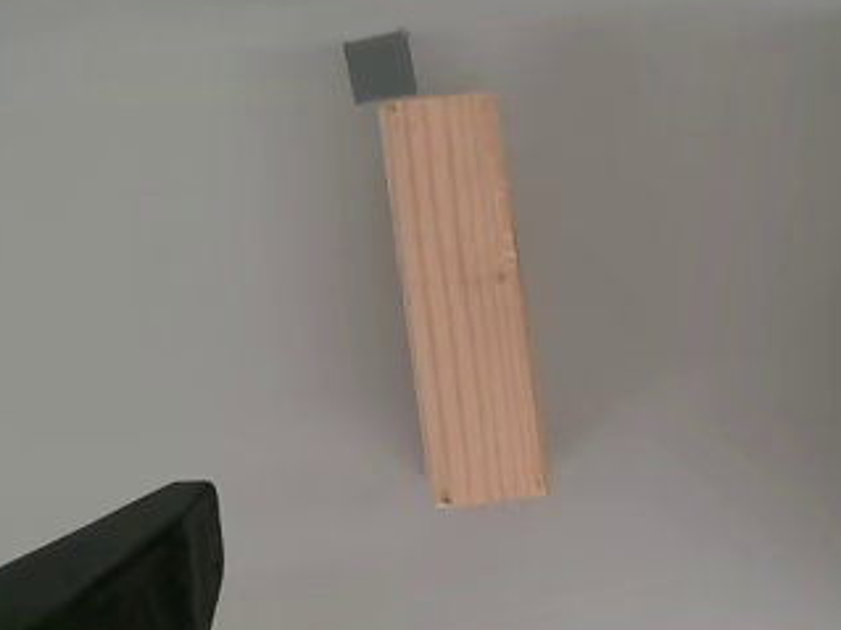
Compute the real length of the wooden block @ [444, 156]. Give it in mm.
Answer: approximately 120 millimetres
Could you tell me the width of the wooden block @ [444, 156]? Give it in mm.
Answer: approximately 34 millimetres
